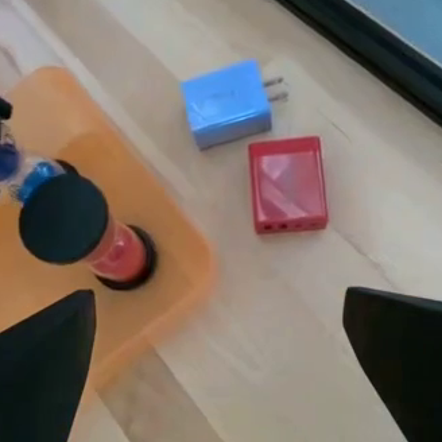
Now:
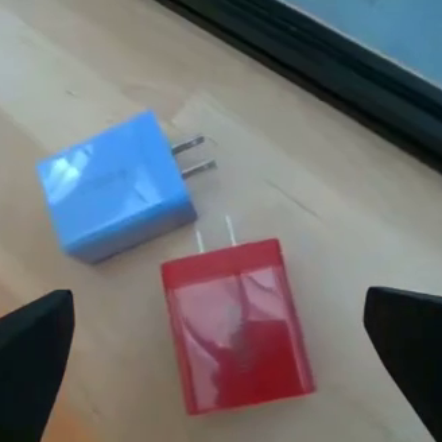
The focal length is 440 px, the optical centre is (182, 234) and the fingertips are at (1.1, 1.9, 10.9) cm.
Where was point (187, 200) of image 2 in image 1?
[269, 114]
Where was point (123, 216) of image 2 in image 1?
[229, 117]
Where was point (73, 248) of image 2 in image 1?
[197, 133]
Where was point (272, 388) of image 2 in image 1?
[304, 211]
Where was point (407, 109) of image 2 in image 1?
[409, 72]
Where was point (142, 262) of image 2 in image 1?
[233, 151]
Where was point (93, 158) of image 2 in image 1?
[214, 83]
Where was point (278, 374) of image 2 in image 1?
[308, 201]
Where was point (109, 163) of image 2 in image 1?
[223, 87]
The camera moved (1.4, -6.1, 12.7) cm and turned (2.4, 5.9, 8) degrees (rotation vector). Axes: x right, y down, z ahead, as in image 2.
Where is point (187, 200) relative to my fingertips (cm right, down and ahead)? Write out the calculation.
Same point in image 1: (269, 114)
Lens distortion: small
Corrected for the turn = (269, 114) rotated by (-2.4, -5.9, -8) degrees = (206, 127)
Disparity in y = 127 - 200 = -73 px
Pixels from centre = 127 - 234 = -107 px
Depth = (focal length * move down - pixels from centre * move ahead) / disparity = (440 * (-6.1) - (-107) * 12.7) / (-73) = (-2684 - (-1358.9)) / (-73) = -1325.1 / (-73) = 18.2 cm
Right of the camera = (x - centre x) * depth / focal length = (187 - 182) * 18.2 / 440 = 0.2 cm
Down from the camera = (y - centre y) * depth / focal length = (200 - 234) * 18.2 / 440 = -1.4 cm
Offset = (right, down, depth) - fingertips = (0.2, -1.4, 18.2) - (1.1, 1.9, 10.9) = (-0.9, -3.3, 7.3) cm
Would the fingertips close on that exact spot? no
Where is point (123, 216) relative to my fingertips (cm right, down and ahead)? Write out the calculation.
Same point in image 1: (229, 117)
Lens distortion: small
Corrected for the turn = (229, 117) rotated by (-2.4, -5.9, -8) degrees = (168, 135)
Disparity in y = 135 - 216 = -81 px
Pixels from centre = 135 - 234 = -99 px
Depth = (focal length * move down - pixels from centre * move ahead) / disparity = (440 * (-6.1) - (-99) * 12.7) / (-81) = (-2684 - (-1257.3)) / (-81) = -1426.7 / (-81) = 17.6 cm
Right of the camera = (x - centre x) * depth / focal length = (123 - 182) * 17.6 / 440 = -2.4 cm
Down from the camera = (y - centre y) * depth / focal length = (216 - 234) * 17.6 / 440 = -0.7 cm
Offset = (right, down, depth) - fingertips = (-2.4, -0.7, 17.6) - (1.1, 1.9, 10.9) = (-3.5, -2.6, 6.7) cm
Would the fingertips close on that exact spot? no
